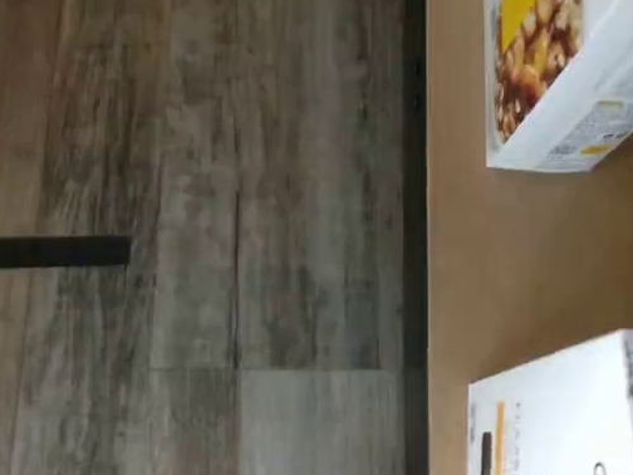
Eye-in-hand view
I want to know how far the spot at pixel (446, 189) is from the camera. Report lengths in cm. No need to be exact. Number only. 41
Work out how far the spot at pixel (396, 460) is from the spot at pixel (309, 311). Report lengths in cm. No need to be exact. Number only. 10
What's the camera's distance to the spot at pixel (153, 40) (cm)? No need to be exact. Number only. 50
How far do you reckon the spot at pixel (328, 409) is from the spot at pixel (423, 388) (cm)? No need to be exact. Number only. 6
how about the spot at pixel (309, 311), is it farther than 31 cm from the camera Yep.
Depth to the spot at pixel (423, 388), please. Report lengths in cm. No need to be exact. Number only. 45
